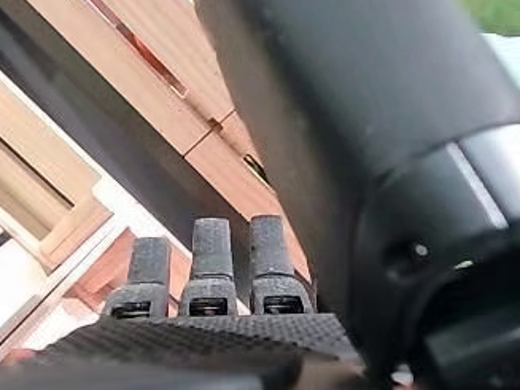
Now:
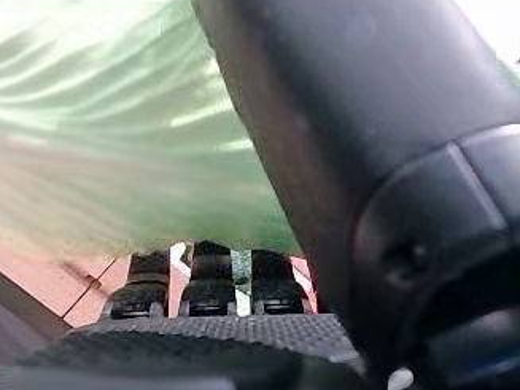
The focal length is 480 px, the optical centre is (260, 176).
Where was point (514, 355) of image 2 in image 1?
on the gripper
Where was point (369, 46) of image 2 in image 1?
moved
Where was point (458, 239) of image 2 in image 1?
on the gripper
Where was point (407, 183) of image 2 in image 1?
on the gripper
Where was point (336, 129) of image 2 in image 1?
on the gripper
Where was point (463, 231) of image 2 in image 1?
on the gripper
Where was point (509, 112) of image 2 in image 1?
on the gripper
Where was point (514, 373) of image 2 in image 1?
on the gripper
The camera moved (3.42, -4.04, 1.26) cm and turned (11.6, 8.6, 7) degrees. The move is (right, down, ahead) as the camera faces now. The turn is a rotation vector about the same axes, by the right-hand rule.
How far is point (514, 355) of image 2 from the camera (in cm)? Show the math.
In image 1: it moves with the camera, so can't triangulate
Estimated depth ~ 5.6 cm
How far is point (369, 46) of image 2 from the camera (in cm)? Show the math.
In image 1: it moved, so can't triangulate
Estimated depth ~ 6.2 cm
